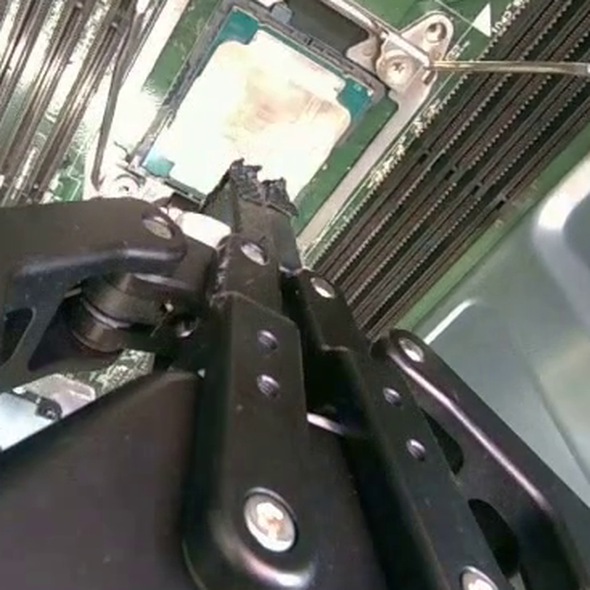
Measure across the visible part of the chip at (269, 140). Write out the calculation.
Actual size ≈ 4.3 cm
Edge pixels: (190, 89), (316, 171)
Apparent size = √((316 − 190)² + (171 − 89)²) = 150 px
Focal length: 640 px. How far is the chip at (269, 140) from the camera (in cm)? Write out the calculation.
Distance = focal length × actual size / apparent size = 640 × 4.3 / 150 = 18.3 cm
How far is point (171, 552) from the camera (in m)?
0.062
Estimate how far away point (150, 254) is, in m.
0.106
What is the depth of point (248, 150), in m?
0.180
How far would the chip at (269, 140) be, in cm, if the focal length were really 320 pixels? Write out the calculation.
Distance = focal length × actual size / apparent size = 320 × 4.3 / 150 = 9.2 cm
